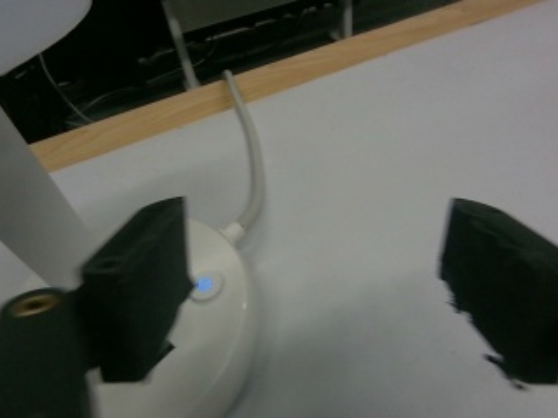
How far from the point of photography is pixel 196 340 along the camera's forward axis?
0.146m

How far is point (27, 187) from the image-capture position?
107 millimetres

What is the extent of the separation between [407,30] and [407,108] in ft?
0.548

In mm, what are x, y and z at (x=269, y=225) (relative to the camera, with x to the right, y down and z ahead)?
(-6, 10, 223)

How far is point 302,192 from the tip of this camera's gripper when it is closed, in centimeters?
12.6

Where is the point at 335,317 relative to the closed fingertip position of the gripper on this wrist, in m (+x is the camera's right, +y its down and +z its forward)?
(0.016, 0.044, 0.064)

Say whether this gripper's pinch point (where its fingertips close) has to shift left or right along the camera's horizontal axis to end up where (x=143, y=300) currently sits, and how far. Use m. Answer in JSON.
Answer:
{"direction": "left", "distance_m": 0.037}

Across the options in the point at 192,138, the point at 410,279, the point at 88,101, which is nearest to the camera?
the point at 410,279

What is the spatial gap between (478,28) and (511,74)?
3.58 inches

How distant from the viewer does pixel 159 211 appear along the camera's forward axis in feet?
0.305

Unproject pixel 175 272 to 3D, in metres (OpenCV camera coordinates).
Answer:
(-0.025, 0.015, 0.090)

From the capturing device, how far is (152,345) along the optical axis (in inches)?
2.99

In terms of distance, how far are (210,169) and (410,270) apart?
0.149 m

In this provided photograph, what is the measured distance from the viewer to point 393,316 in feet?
0.568

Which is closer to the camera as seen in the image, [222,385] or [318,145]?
[222,385]

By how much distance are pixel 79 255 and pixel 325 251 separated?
4.76 inches

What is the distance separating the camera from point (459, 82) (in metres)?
0.300

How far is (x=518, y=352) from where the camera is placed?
2.78 inches

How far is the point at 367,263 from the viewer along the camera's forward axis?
7.67 inches

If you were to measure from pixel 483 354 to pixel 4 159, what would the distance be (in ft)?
0.604

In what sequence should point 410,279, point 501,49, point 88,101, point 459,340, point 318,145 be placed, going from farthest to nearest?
1. point 88,101
2. point 501,49
3. point 318,145
4. point 410,279
5. point 459,340

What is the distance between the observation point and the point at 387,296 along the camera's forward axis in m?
0.180

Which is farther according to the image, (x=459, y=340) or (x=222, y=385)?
(x=459, y=340)

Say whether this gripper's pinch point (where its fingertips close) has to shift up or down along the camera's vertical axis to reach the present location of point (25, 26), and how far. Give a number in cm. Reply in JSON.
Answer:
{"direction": "up", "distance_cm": 3.9}

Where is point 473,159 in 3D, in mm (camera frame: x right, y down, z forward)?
(123, -31, 238)

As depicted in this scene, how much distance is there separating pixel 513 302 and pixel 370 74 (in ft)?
0.961

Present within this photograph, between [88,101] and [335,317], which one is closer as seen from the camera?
[335,317]
